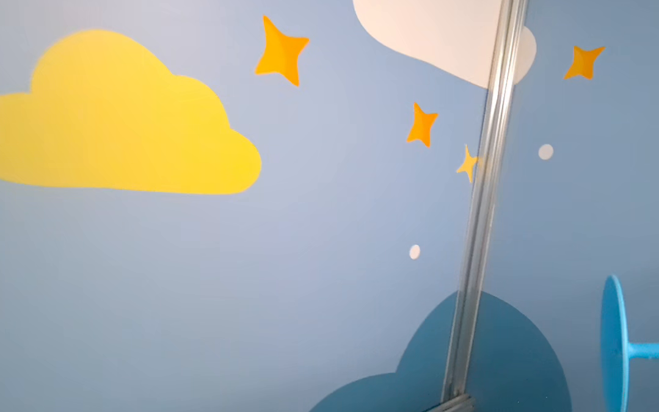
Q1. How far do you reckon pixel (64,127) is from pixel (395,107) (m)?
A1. around 0.403 m

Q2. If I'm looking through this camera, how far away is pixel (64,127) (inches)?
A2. around 16.5 in

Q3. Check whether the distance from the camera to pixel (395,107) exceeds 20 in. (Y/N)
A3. Y

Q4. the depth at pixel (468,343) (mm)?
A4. around 812 mm

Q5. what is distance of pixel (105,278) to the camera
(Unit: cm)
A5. around 44.6 cm

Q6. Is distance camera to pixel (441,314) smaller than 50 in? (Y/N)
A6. Y

